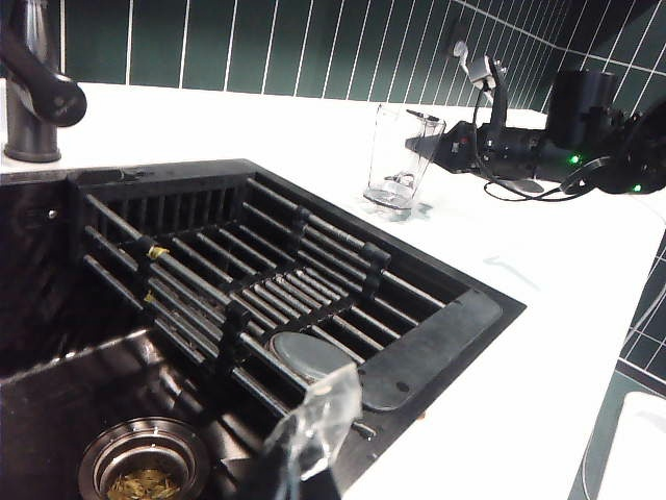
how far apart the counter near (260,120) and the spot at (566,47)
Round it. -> Estimated: 60 inches.
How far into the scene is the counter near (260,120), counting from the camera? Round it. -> The depth is 30 inches.
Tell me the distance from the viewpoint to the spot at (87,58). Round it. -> About 21 inches from the camera.
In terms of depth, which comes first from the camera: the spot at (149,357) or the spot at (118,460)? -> the spot at (118,460)
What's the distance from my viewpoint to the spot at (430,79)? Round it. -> That's 46 inches.
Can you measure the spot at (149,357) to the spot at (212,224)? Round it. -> Close to 7 inches.
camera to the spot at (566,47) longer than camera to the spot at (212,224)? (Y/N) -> Y
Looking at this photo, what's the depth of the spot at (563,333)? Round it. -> I'd estimate 17 inches.
